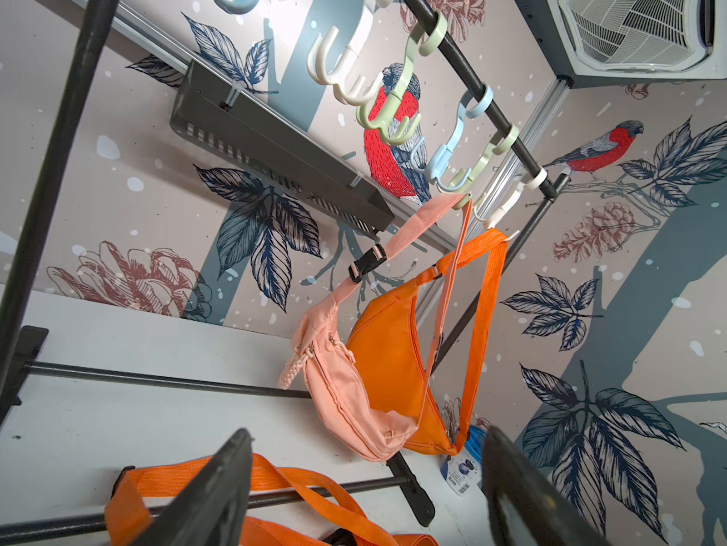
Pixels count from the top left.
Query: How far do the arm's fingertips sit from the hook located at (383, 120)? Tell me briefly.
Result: 12.3 inches from the fingertips.
